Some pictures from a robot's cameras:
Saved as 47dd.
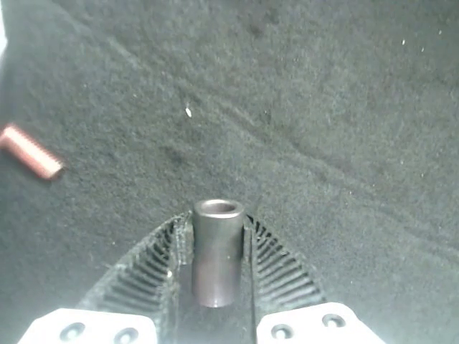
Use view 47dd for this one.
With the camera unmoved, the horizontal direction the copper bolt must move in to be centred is right.
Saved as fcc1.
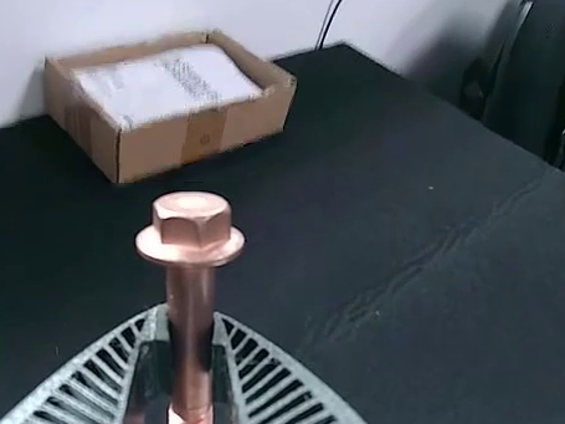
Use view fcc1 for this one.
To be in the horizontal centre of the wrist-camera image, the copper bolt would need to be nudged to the right.
